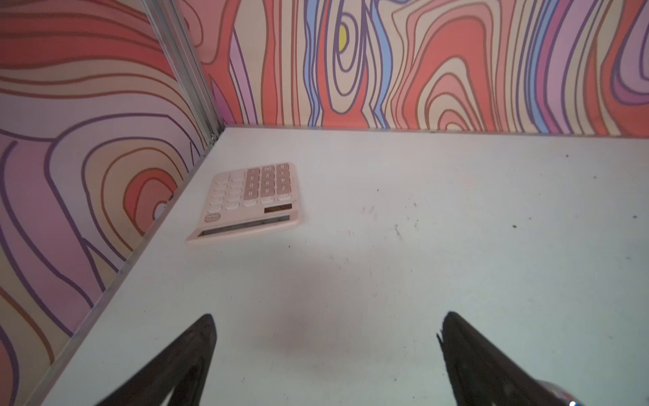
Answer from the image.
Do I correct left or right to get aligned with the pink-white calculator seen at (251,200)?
Left.

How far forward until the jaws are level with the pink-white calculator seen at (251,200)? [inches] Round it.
8 in.

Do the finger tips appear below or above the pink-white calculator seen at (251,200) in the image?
Below.

